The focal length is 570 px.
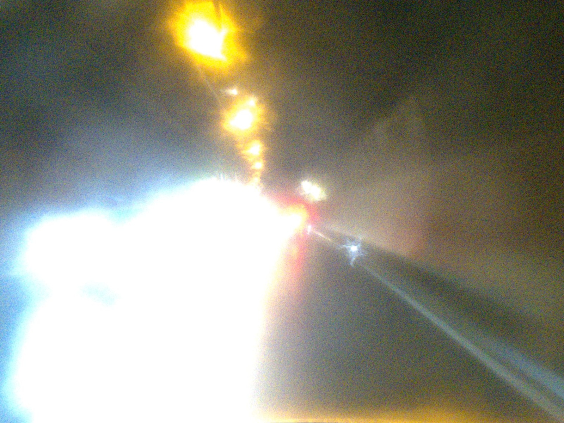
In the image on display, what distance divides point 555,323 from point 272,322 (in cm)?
379

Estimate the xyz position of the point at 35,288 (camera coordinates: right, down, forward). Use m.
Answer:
(-4.76, 1.43, 11.28)

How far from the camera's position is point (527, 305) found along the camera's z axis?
8.33 metres

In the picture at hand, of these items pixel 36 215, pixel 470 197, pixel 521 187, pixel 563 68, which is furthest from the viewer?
pixel 36 215

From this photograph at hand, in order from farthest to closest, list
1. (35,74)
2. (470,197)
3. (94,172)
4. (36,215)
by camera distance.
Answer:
(94,172) > (36,215) > (35,74) > (470,197)

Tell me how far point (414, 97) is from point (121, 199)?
8028 mm

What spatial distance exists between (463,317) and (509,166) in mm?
3355

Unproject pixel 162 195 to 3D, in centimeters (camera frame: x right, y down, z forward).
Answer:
(-263, -35, 1273)

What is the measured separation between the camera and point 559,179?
8034 millimetres

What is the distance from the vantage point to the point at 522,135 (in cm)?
904

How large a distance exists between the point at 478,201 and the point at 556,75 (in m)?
4.00

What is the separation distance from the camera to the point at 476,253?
1098 centimetres

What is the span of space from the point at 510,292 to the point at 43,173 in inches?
489

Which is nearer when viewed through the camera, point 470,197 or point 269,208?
point 470,197

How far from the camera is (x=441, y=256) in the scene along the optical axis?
44.3ft

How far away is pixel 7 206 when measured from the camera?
13.9 meters

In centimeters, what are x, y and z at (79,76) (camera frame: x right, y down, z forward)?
(-544, -346, 1560)

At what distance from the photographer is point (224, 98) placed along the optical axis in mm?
17980

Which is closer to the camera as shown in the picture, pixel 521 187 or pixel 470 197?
pixel 521 187

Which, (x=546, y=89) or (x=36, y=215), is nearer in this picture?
(x=546, y=89)

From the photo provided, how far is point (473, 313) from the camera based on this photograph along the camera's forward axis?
25.6 feet

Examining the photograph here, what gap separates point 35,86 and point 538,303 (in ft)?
40.0

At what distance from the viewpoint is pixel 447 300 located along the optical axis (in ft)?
28.5
